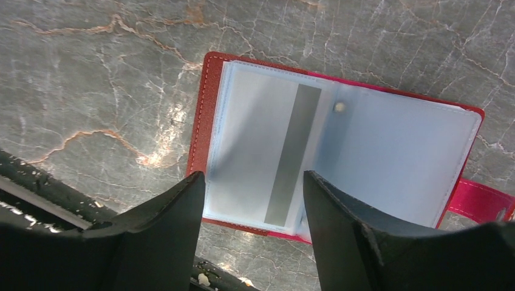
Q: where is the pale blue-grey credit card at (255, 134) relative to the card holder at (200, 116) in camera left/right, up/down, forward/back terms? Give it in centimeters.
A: 3.3 to the right, then 1.1 down, then 0.1 back
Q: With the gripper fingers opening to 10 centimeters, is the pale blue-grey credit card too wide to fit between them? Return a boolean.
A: False
